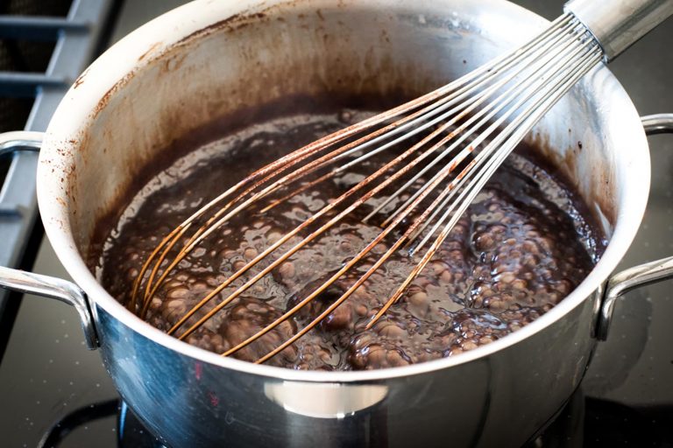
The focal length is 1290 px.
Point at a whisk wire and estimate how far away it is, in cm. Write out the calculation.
Position in the image: (447, 192)
Edges: (142, 315), (598, 49)
Size in pixels = √((598 − 142)² + (315 − 49)²) = 528 px
Actual size ≈ 14.5 cm
Depth = focal length × actual size / size in pixels = 1290 × 14.5 / 528 = 35.4 cm
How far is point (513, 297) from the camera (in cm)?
34.8
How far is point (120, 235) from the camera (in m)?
0.379
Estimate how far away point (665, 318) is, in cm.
37.3
